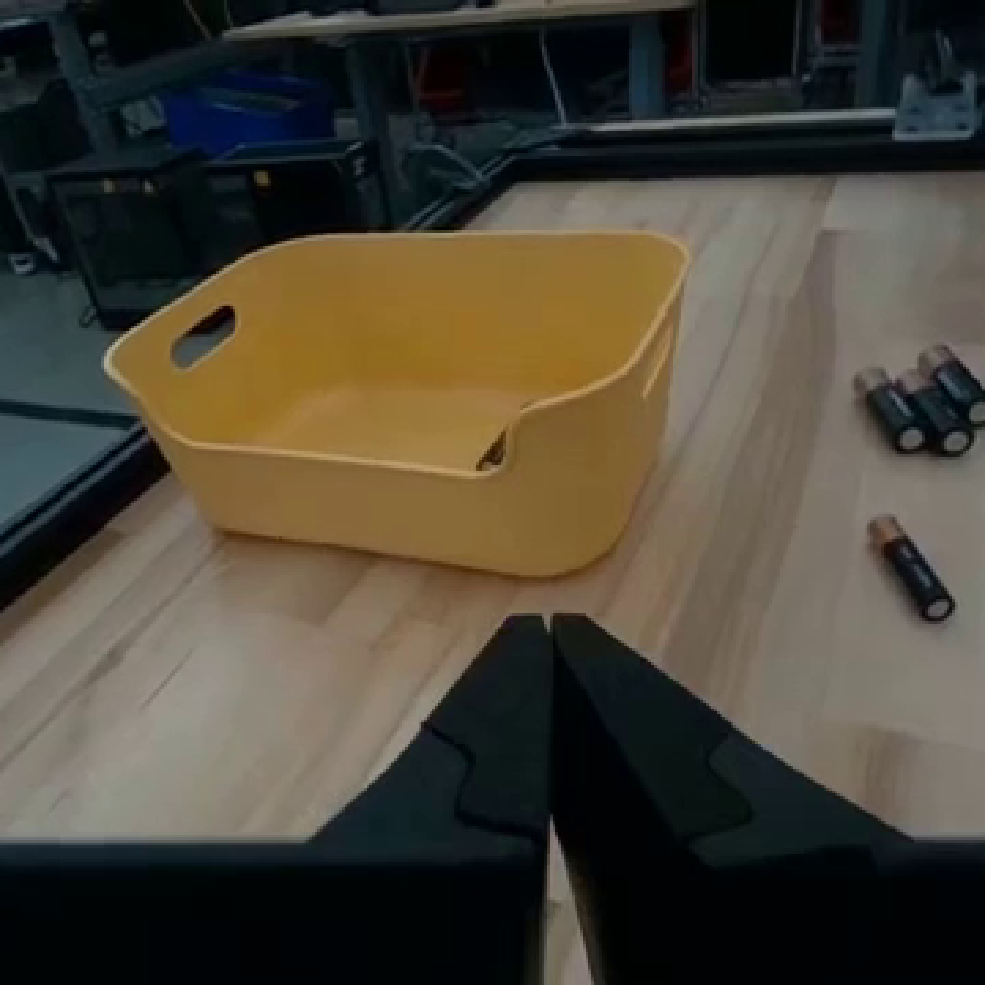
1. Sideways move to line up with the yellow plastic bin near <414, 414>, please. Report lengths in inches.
left 1.3 inches
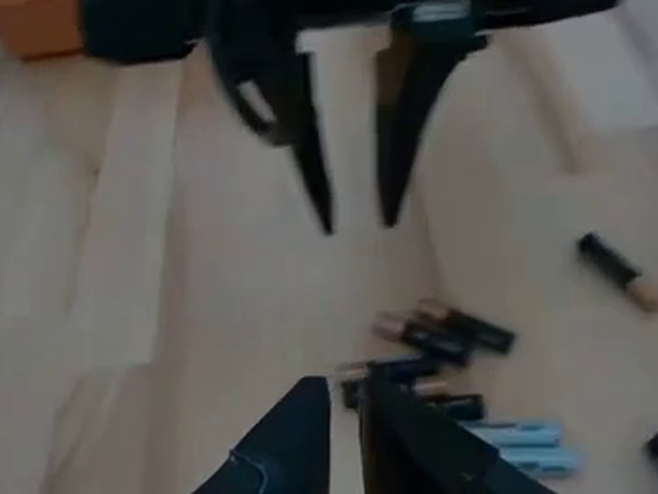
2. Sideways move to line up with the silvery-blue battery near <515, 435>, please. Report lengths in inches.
right 3.1 inches
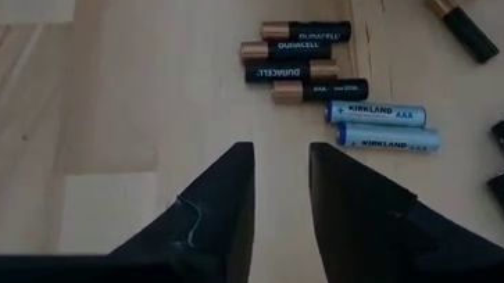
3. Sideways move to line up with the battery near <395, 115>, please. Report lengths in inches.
right 2.4 inches
